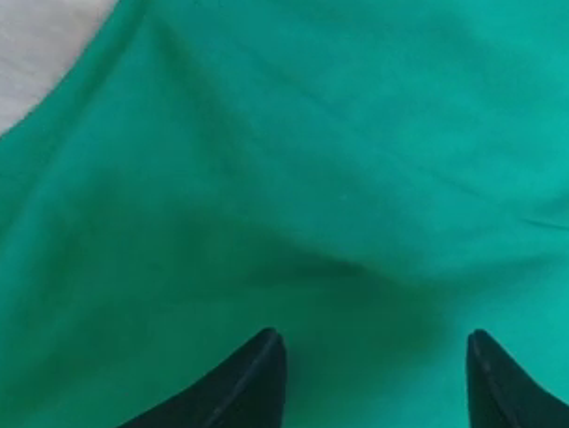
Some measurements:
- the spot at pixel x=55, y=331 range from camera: 155 millimeters
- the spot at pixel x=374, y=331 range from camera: 164 millimeters
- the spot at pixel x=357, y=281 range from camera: 162 millimeters
